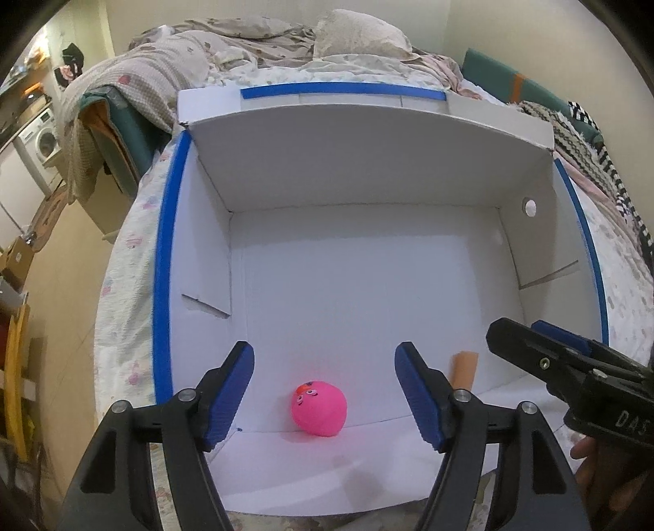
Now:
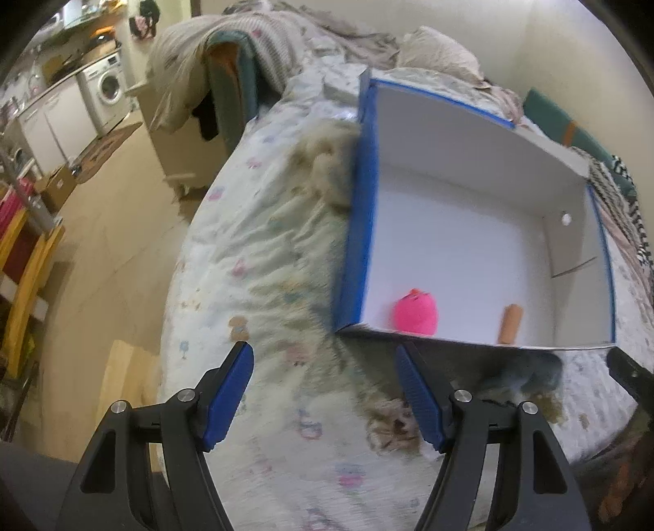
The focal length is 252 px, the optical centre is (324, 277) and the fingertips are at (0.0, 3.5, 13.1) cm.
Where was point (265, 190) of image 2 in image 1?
[142, 277]
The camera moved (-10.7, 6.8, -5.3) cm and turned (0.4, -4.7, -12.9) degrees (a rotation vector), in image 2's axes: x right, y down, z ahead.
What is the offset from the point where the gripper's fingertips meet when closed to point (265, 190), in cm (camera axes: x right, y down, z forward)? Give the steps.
In image 1: (142, 277)
Lens distortion: too large to triangulate
Depth by eye ~ 30.9 cm
Right of the camera ~ -7.7 cm
Down from the camera ~ -11.4 cm
From the fingertips = (right, down, depth) - fingertips = (-7.7, -11.4, 30.9) - (0.0, 3.5, 13.1) = (-7.7, -14.9, 17.8) cm
Is that point where the fingertips would close? no
